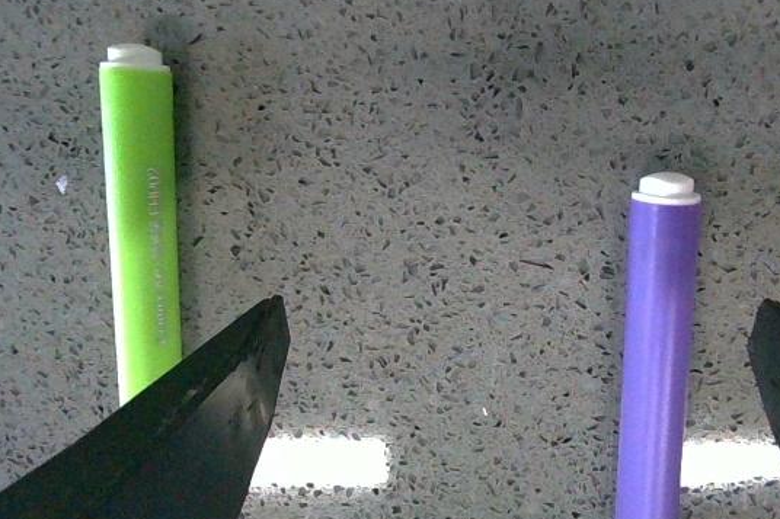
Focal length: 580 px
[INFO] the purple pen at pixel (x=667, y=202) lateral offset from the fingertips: right: 1.4 in
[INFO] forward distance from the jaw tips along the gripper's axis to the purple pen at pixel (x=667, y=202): 1.3 in
